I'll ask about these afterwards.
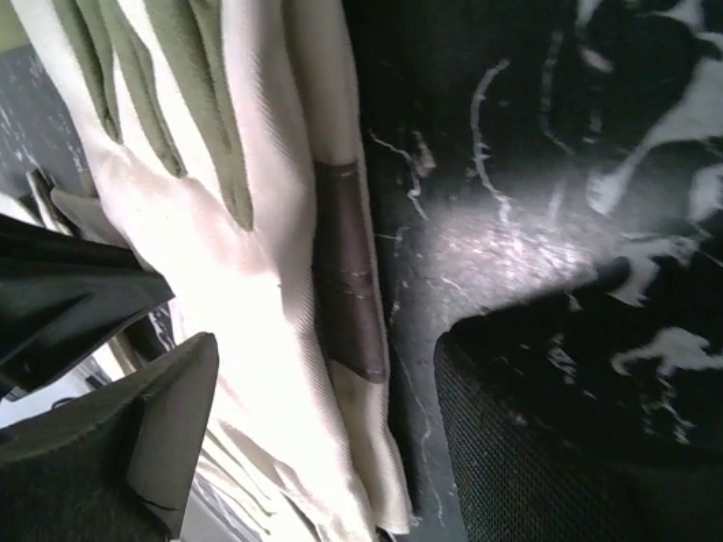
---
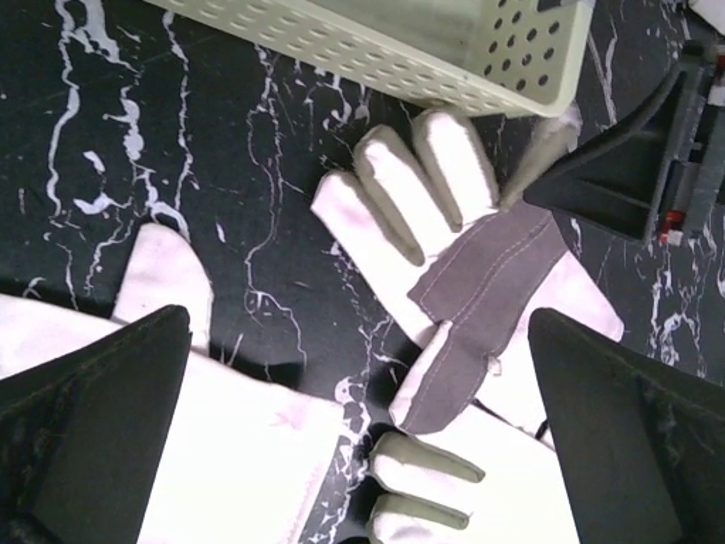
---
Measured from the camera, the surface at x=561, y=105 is 28.6 cm away.
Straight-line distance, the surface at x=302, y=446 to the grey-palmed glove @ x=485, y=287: 15.4 cm.
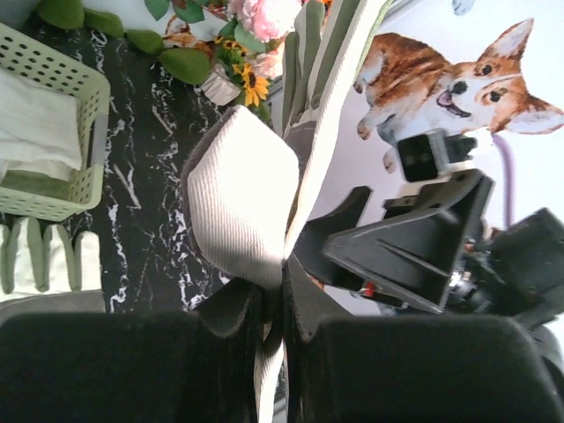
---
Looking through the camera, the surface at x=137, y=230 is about 54.6 cm away.
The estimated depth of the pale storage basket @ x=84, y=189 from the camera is 43.5 cm.
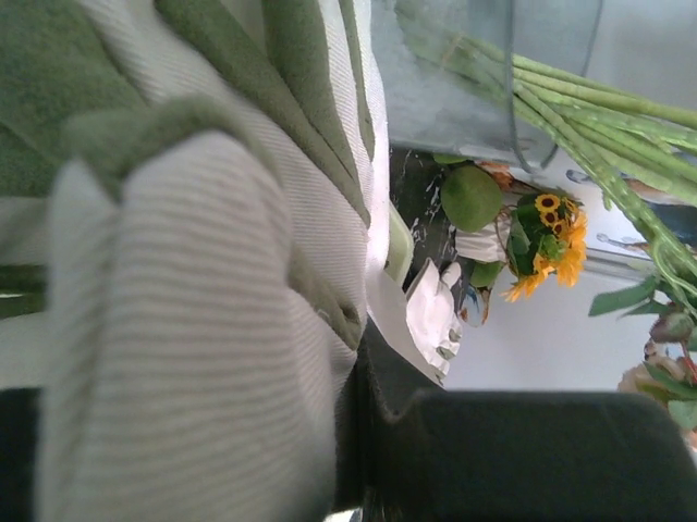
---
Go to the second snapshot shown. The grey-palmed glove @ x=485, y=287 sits 36.5 cm from the camera.
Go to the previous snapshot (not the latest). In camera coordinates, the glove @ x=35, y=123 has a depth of 43.4 cm.
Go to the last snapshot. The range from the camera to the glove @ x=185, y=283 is 4.7 cm.
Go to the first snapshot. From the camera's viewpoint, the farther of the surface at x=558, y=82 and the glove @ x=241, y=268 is the glove @ x=241, y=268.
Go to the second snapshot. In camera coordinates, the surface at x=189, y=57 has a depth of 27.6 cm.
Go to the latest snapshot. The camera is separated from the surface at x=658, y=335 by 25.3 cm.
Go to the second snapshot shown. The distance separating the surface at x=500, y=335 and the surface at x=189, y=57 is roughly 25.6 cm.
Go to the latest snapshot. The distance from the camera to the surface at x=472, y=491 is 2.9 cm.
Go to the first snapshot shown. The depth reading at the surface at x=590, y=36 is 8.8 cm.
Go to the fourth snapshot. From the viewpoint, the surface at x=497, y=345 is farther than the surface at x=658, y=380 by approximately 41.7 cm.
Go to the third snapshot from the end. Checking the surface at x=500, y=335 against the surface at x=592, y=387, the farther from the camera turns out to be the surface at x=500, y=335.
